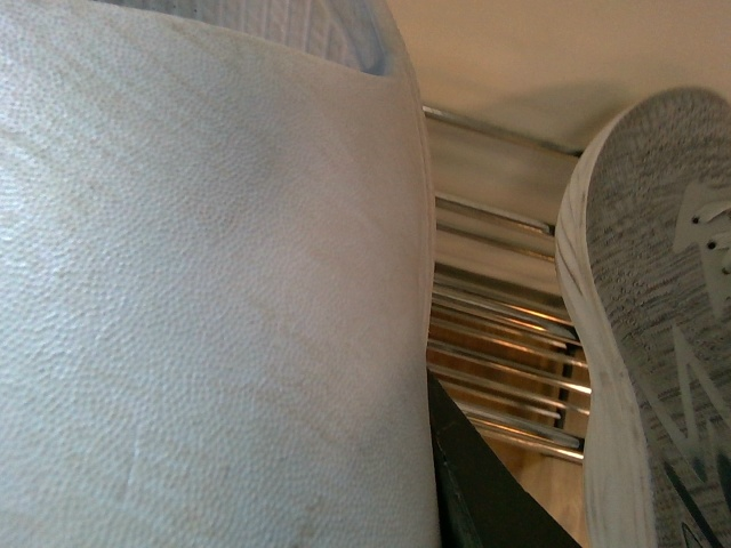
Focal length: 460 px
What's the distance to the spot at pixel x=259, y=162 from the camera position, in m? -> Close to 0.063 metres.
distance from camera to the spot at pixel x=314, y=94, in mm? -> Close to 70 millimetres.
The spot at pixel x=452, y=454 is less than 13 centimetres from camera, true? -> yep
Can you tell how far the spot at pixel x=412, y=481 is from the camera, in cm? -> Roughly 6.7 centimetres from the viewpoint.
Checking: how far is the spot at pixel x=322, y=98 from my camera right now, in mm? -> About 71 millimetres from the camera.
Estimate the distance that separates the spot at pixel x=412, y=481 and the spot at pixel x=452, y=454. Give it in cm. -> It's about 0.8 centimetres.
